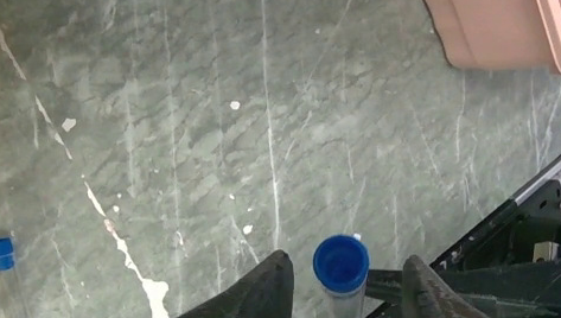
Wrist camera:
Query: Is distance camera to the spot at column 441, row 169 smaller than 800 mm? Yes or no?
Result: Yes.
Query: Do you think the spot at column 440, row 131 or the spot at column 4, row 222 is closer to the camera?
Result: The spot at column 4, row 222.
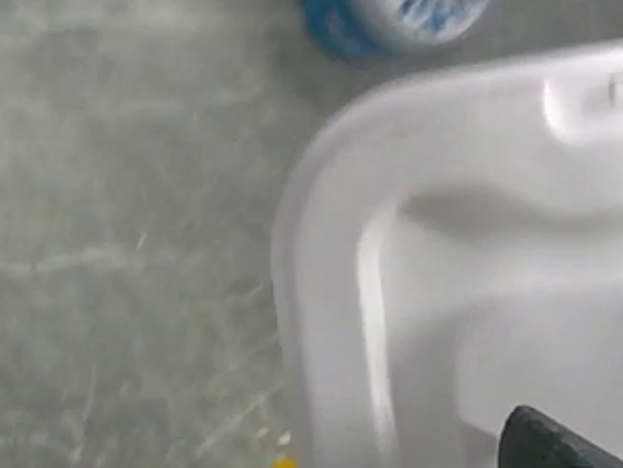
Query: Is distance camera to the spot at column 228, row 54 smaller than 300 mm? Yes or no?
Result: No.
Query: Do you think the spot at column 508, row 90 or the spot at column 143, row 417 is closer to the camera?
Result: The spot at column 508, row 90.
